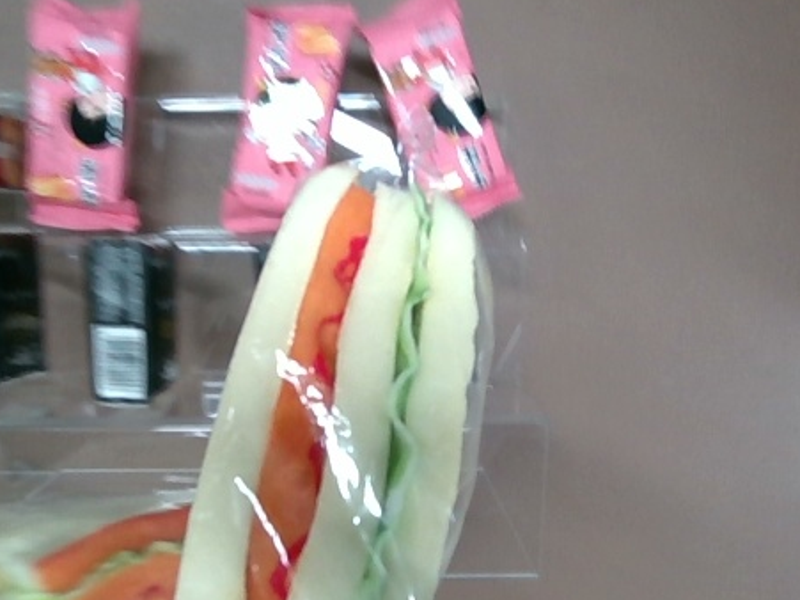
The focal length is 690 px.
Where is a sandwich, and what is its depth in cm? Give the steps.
Pixel: (329, 501)
Endpoints: (203, 470), (456, 534)
Size in pixels = sqrt((456 - 203)**2 + (534 - 470)**2) = 261 px
True size ~ 5.1 cm
Distance = focal length * true size / size in pixels = 690 * 5.1 / 261 = 13.5 cm
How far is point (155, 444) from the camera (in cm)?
45.6
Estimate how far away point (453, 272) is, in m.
0.154
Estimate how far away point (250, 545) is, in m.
0.128
